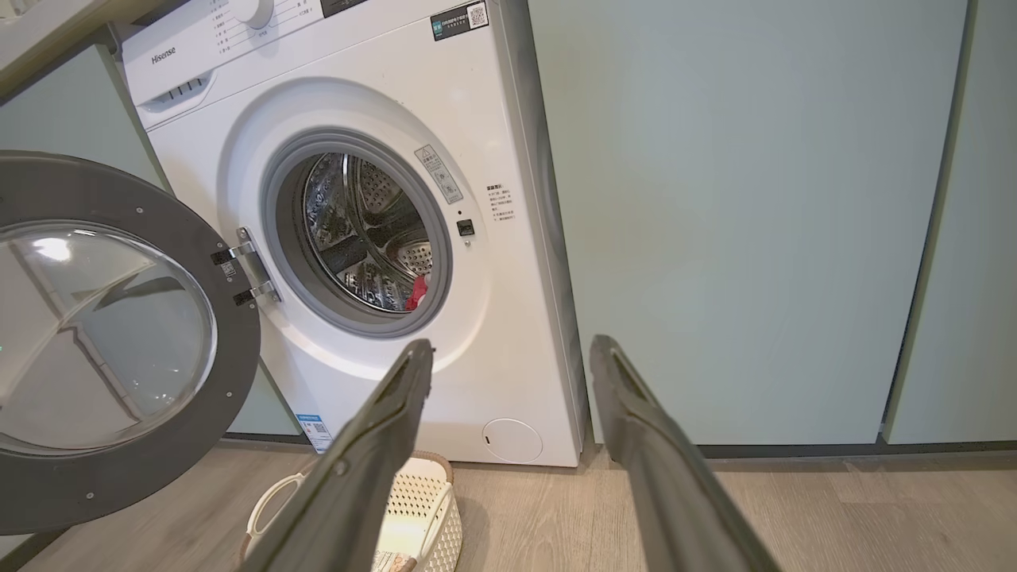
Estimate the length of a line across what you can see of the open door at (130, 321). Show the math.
True size ~ 45.1 cm
Edge pixels: (130, 174), (130, 504)
Apparent size = 504 - 174 = 330 px
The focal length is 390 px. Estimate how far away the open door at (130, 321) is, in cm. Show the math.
Depth = focal length * true size / apparent size = 390 * 45.1 / 330 = 53.3 cm
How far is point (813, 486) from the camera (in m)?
0.603
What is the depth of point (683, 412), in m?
0.600
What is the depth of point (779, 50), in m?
0.383
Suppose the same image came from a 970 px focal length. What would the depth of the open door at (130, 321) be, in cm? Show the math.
Depth = focal length * true size / apparent size = 970 * 45.1 / 330 = 132.6 cm
